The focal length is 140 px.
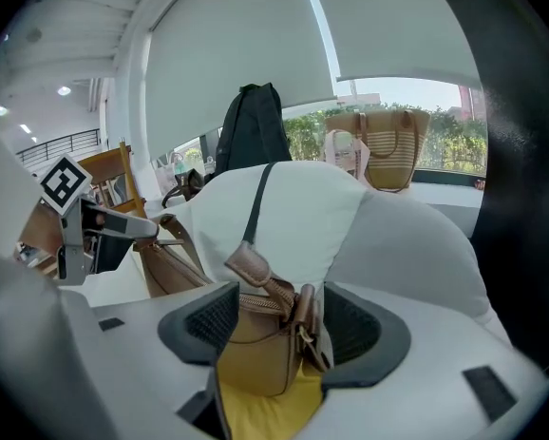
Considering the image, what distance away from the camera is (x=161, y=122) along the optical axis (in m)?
0.846

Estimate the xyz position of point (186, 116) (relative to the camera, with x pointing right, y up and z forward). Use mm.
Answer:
(-598, 680, 736)

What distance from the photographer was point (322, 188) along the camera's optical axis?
0.257 metres

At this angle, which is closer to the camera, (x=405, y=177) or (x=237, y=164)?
(x=405, y=177)

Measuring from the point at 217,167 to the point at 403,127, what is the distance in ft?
2.195

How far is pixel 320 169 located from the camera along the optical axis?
272 mm

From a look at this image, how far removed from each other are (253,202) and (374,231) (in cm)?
25.4

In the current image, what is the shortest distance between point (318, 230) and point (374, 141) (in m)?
0.352

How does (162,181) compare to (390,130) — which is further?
(162,181)

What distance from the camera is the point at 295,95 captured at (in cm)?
48.1

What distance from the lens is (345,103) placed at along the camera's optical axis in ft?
1.531

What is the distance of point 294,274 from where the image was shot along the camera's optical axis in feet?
0.865

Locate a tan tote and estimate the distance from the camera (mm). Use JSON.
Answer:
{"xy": [386, 147], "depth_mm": 328}

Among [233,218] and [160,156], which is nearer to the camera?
[233,218]

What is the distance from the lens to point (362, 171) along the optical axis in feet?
1.108

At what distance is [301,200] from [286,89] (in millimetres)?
562

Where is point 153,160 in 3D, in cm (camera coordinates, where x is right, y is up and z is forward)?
(-116.6, 55.1, 107.0)

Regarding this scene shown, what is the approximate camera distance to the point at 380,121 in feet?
1.014
